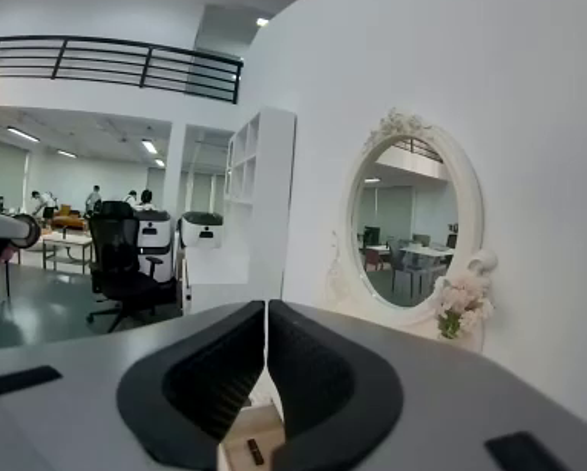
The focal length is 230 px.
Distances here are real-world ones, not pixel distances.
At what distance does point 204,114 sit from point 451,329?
355.3 cm

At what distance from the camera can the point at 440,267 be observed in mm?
632

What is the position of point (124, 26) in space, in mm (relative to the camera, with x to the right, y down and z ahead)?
(-2812, -3406, 2324)

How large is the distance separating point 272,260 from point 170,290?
1681 mm

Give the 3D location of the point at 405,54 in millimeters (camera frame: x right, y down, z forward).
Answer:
(421, -621, 642)

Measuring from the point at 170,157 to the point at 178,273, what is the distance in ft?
5.287

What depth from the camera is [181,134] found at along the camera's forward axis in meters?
2.852

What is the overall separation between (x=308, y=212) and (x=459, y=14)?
1069 millimetres

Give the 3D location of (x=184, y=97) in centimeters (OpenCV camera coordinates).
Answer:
(-157.9, -197.9, 277.7)

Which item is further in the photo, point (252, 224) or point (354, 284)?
point (252, 224)

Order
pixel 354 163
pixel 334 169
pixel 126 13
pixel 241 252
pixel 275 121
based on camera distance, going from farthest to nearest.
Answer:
1. pixel 126 13
2. pixel 241 252
3. pixel 275 121
4. pixel 334 169
5. pixel 354 163

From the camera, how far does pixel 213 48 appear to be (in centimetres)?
326.8

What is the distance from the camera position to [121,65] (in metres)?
2.333

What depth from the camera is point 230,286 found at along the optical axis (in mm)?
1407

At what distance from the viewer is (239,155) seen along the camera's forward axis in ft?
5.989

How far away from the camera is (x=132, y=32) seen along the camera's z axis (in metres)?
2.417

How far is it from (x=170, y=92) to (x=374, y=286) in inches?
139.24

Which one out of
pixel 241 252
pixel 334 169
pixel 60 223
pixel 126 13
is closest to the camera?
pixel 334 169

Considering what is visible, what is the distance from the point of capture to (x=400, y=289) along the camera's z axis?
0.771m

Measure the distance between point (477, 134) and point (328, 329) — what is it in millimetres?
683

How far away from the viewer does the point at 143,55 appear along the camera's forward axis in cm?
241.3

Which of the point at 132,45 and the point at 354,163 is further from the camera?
the point at 132,45
